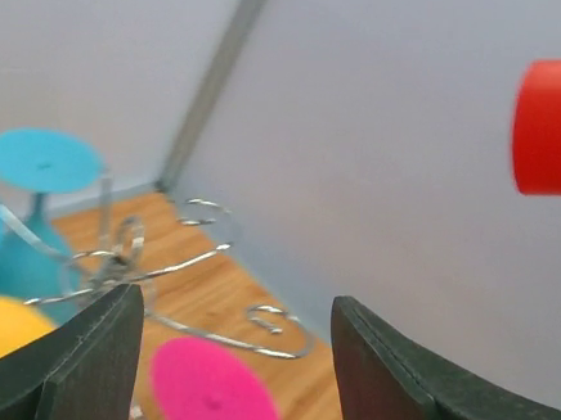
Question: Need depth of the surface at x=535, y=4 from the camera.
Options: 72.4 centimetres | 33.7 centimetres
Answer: 72.4 centimetres

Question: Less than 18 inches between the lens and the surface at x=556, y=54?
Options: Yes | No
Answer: No

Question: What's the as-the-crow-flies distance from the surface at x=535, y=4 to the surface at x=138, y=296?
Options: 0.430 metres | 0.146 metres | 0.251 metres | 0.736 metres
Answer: 0.736 metres

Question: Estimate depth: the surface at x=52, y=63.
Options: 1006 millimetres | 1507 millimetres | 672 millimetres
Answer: 672 millimetres

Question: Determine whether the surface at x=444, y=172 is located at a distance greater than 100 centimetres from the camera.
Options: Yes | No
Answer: No

